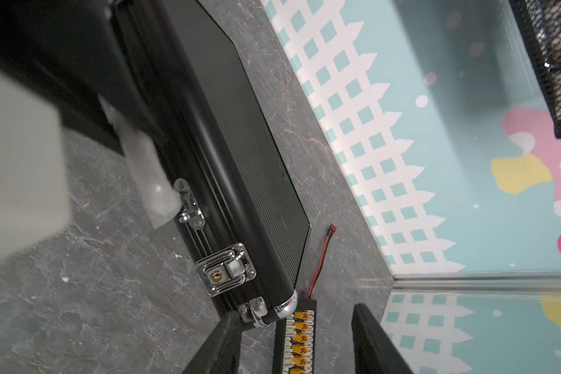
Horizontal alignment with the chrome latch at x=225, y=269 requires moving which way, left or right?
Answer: left
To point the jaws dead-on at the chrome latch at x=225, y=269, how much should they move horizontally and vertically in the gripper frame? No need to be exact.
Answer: 5 cm to the left; 2 cm down
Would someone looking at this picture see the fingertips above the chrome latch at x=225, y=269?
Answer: no
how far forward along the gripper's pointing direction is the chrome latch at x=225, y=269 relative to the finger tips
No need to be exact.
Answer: about 6 cm
